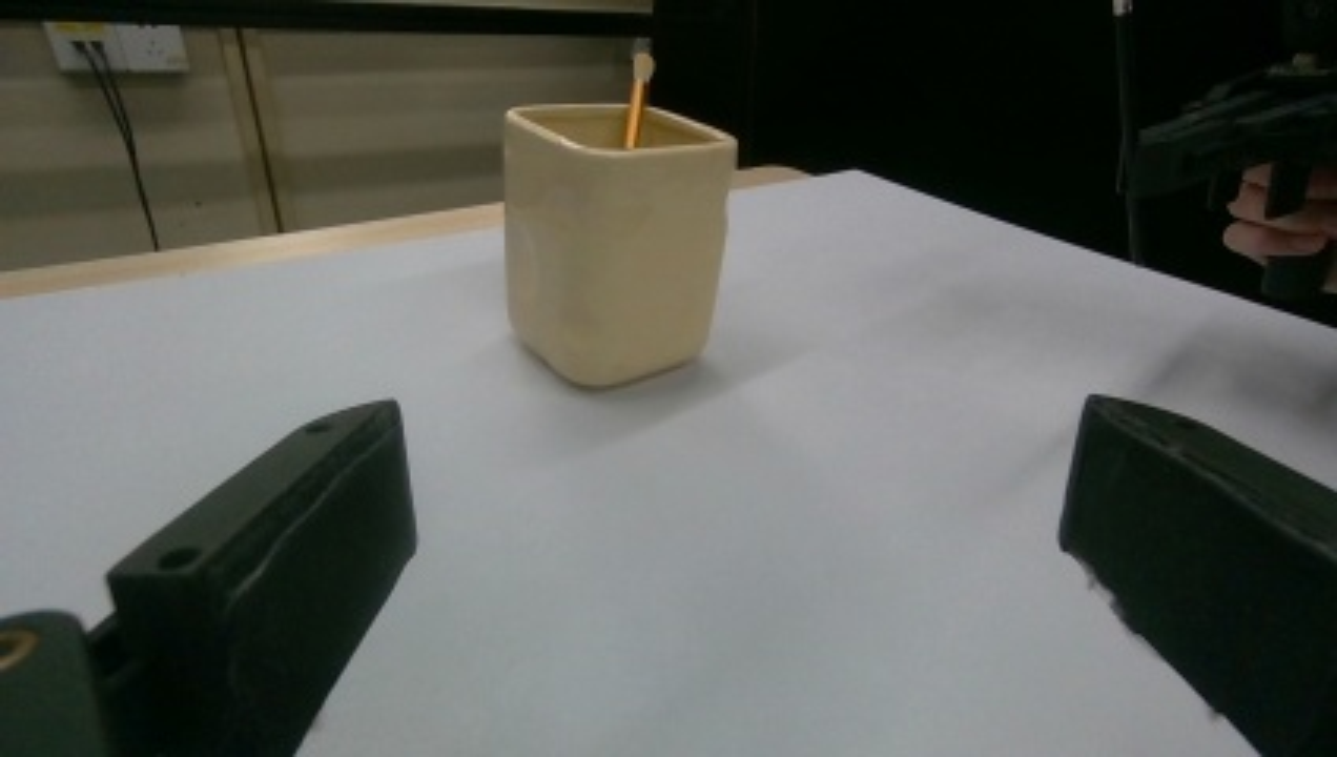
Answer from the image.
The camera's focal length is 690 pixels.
1. I need to know which is nearer the camera, the cream square cup or the gold-handled brush.
The cream square cup.
2. Quick check: width of the cream square cup?
9.9 centimeters.
